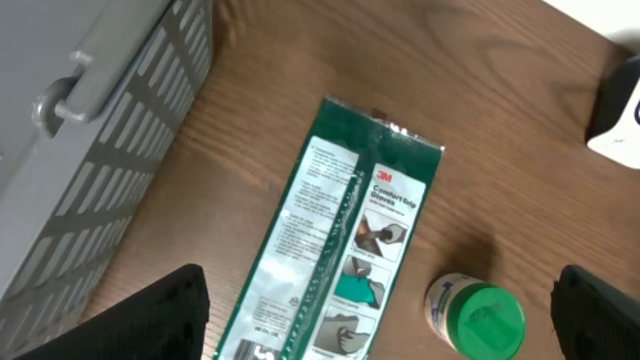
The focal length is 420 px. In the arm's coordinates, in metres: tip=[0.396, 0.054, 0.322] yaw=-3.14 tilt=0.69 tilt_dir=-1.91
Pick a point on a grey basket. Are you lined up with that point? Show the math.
Grey basket: pixel (89, 49)
Where the gripper would land if lowered straight down: (286, 235)
Error right in the image ≈ -0.084 m
Error up in the image ≈ 0.069 m
Image right, in the arm's axes = (cos(yaw), sin(yaw)) = (cos(-3.14), sin(-3.14)) = (-1.000, -0.002)
Image up, in the arm's axes = (-sin(yaw), cos(yaw)) = (0.002, -1.000)
Move = error right · image right + error up · image up = -0.084 · (-1.000, -0.002) + 0.069 · (0.002, -1.000) = (0.084, -0.069) m
New position = tip + move = (0.396, 0.054) + (0.084, -0.069) = (0.480, -0.015) m
Length of the move = √(0.084² + (-0.069)²) = 0.109 m
Lined up (within 0.02 m)? 0.109 ≥ 0.02, so no
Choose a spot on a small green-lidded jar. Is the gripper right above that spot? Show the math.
Small green-lidded jar: pixel (474, 314)
Where the gripper would land if lowered straight down: (286, 235)
Error right in the image ≈ 0.157 m
Error up in the image ≈ -0.064 m
Image right, in the arm's axes = (cos(yaw), sin(yaw)) = (cos(-3.14), sin(-3.14)) = (-1.000, -0.002)
Image up, in the arm's axes = (-sin(yaw), cos(yaw)) = (0.002, -1.000)
Move = error right · image right + error up · image up = 0.157 · (-1.000, -0.002) + (-0.064) · (0.002, -1.000) = (-0.157, 0.064) m
New position = tip + move = (0.396, 0.054) + (-0.157, 0.064) = (0.239, 0.118) m
Length of the move = √((-0.157)² + 0.064²) = 0.170 m
Lined up (within 0.02 m)? 0.170 ≥ 0.02, so no
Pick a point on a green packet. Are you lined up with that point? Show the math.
Green packet: pixel (320, 282)
Where the gripper would land if lowered straight down: (286, 235)
Error right in the image ≈ 0.033 m
Error up in the image ≈ -0.043 m
Image right, in the arm's axes = (cos(yaw), sin(yaw)) = (cos(-3.14), sin(-3.14)) = (-1.000, -0.002)
Image up, in the arm's axes = (-sin(yaw), cos(yaw)) = (0.002, -1.000)
Move = error right · image right + error up · image up = 0.033 · (-1.000, -0.002) + (-0.043) · (0.002, -1.000) = (-0.033, 0.043) m
New position = tip + move = (0.396, 0.054) + (-0.033, 0.043) = (0.363, 0.097) m
Length of the move = √((-0.033)² + 0.043²) = 0.054 m
Lined up (within 0.02 m)? 0.054 ≥ 0.02, so no
